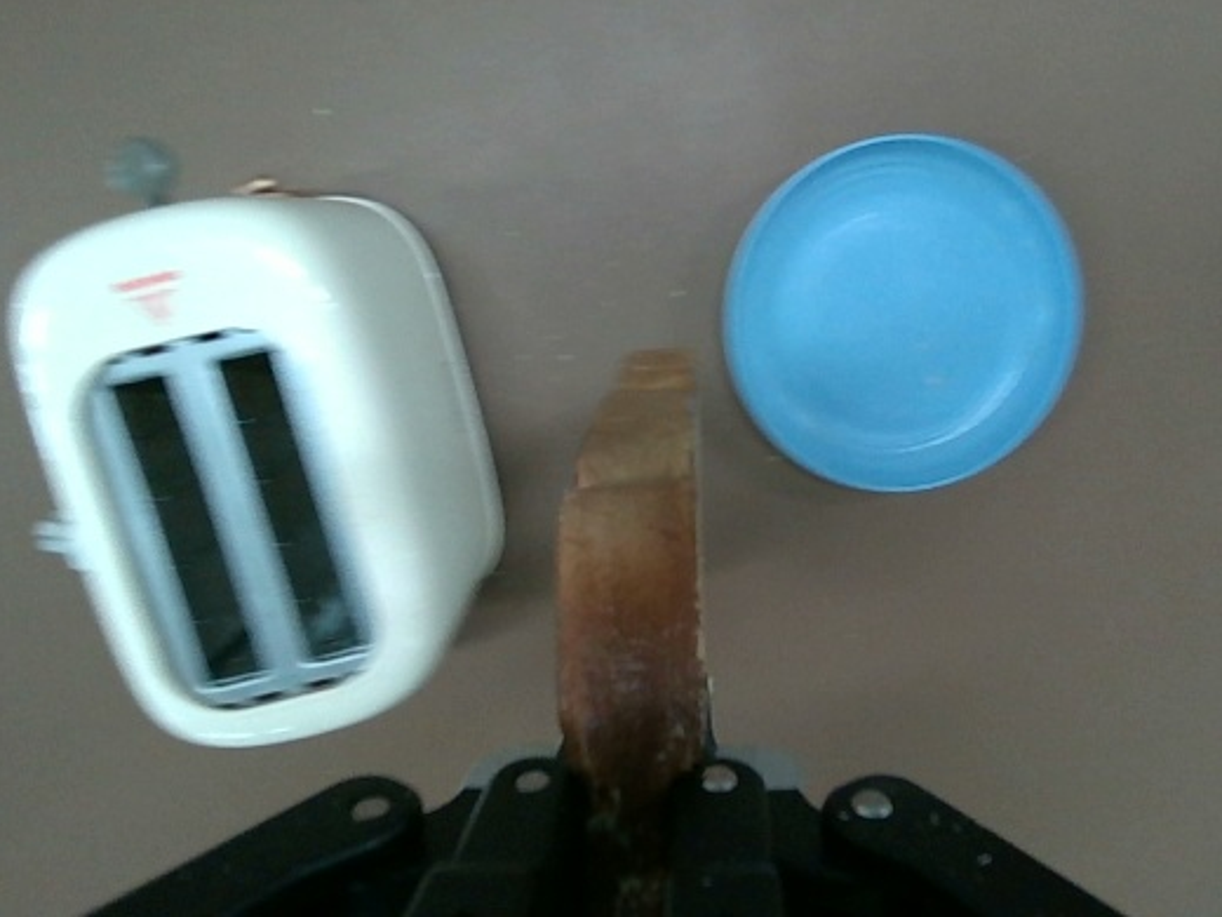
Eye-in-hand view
Depth check: is the slice closer to or farther from the camera than the toaster is? Pick closer or farther.
1: closer
2: farther
1
Which direction, right or left, would a robot push the slice to get it to the toaster?
1: left
2: right
1
Would a finger opening of 30 cm be too small for the blue plate at pixel (903, 309)?
1: No
2: Yes
1
Taking the blue plate at pixel (903, 309) as the reference, is the slice farther or closer from the camera's point of view?
1: closer
2: farther
1
The toaster remains still. In the picture, must the slice travel down or up to get to it?
1: down
2: up
2
